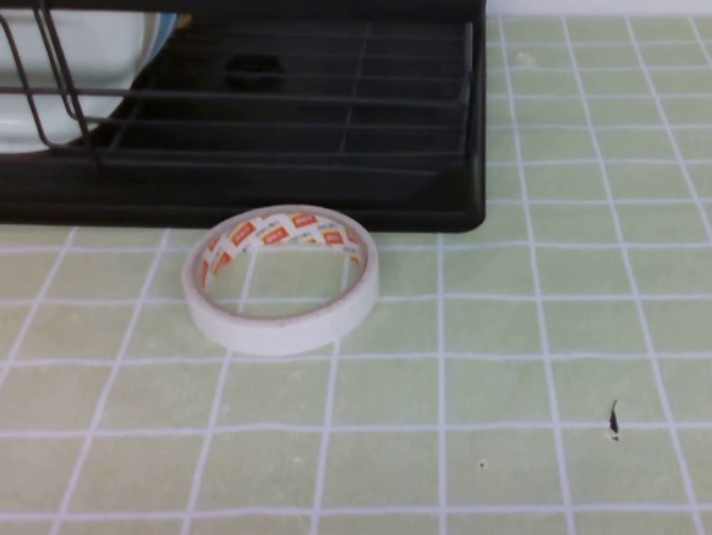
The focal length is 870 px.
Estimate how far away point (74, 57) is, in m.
0.468
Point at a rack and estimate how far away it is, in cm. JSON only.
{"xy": [390, 70], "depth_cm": 54.2}
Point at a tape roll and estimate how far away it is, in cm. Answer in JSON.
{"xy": [270, 226], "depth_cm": 42.9}
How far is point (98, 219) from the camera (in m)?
0.435
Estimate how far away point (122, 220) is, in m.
0.437
